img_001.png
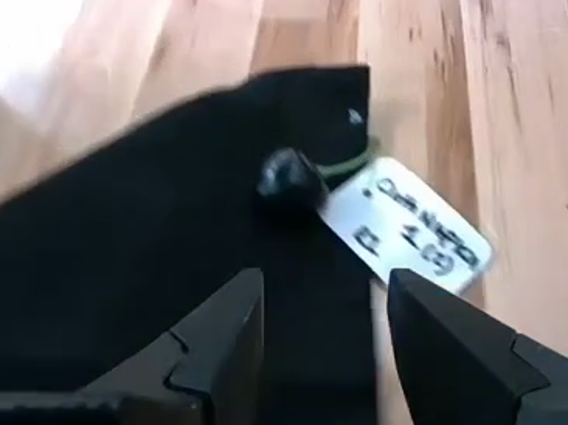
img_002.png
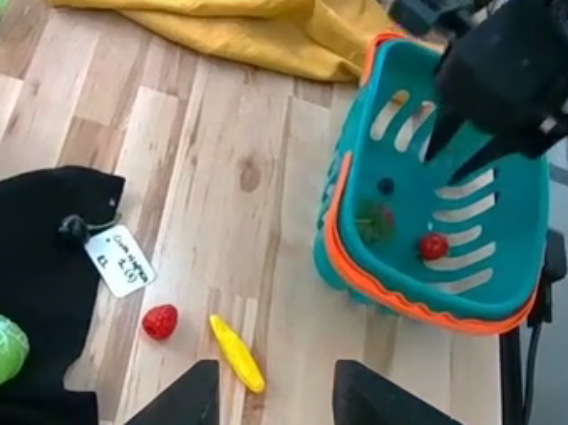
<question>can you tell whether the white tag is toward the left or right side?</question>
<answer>left</answer>
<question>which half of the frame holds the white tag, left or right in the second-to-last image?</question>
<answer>right</answer>
